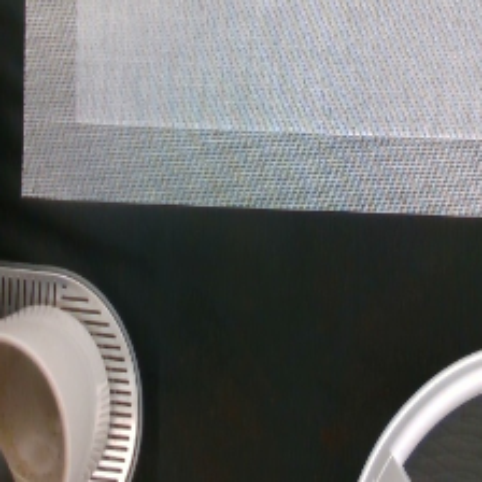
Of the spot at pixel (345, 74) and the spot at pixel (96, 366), the spot at pixel (345, 74) is lower.
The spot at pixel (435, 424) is 0.019 metres above the table.
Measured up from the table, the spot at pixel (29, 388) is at 0.030 metres.
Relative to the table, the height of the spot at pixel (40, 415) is 0.029 metres.
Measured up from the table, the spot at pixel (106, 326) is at 0.023 metres.
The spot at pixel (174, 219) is 0.000 metres above the table.
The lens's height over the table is 0.431 metres.
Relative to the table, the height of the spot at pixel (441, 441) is 0.016 metres.
